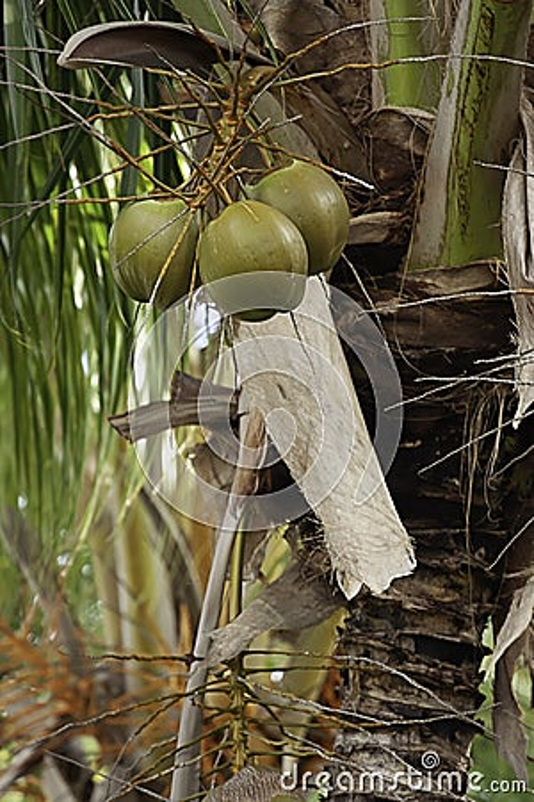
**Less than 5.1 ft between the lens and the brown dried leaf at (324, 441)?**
no

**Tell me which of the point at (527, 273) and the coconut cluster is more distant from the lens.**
Probably the point at (527, 273).

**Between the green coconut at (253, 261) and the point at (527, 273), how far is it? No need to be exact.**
I'd say 3 ft.

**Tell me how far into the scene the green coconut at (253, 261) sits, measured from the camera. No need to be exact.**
10 ft from the camera.

